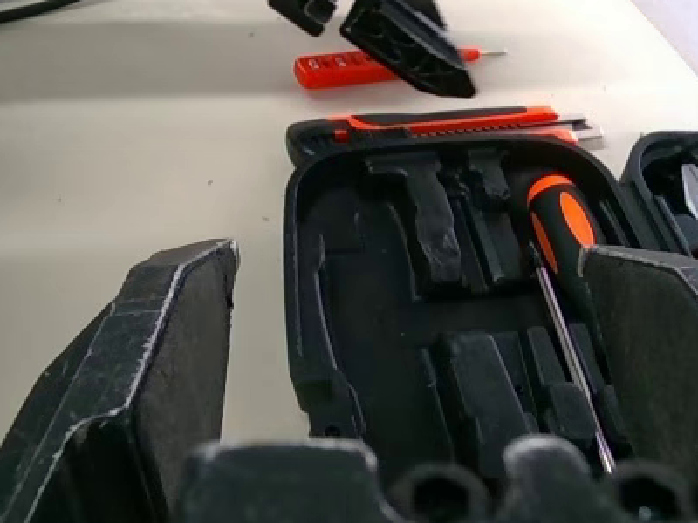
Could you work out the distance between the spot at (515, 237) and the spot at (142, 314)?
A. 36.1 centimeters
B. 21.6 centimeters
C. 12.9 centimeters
B
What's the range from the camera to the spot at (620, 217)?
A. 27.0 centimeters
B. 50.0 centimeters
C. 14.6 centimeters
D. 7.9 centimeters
A
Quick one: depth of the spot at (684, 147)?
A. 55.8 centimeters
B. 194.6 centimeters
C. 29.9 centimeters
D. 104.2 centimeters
C
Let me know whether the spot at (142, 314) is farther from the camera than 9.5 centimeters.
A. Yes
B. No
B
